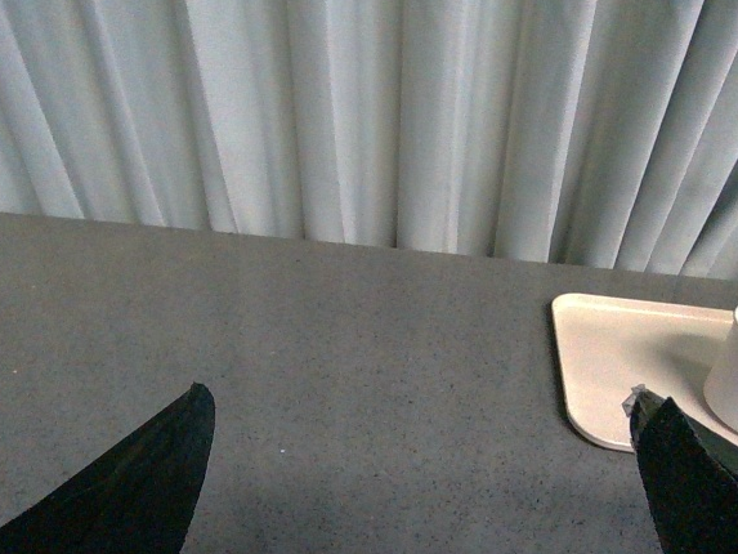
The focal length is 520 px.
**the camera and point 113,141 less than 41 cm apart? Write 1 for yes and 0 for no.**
0

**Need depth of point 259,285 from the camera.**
It's 63.0 cm away.

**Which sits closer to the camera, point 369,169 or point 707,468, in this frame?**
Point 707,468 sits closer.

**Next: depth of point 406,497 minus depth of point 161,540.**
Point 406,497 is farther by 28.2 cm.

